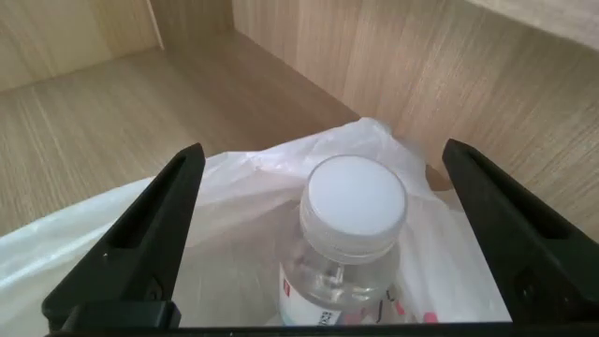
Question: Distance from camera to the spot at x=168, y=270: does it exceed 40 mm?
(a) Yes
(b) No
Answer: a

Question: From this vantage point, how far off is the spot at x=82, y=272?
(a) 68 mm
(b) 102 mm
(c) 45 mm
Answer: a

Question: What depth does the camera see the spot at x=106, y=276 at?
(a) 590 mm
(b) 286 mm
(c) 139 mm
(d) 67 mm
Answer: d

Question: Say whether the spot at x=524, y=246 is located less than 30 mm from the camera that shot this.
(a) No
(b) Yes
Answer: a

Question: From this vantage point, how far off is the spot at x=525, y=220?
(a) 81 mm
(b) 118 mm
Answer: a

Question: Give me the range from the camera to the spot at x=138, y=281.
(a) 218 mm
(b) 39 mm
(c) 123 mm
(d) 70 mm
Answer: d

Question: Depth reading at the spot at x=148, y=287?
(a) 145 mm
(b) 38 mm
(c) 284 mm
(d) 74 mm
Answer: d

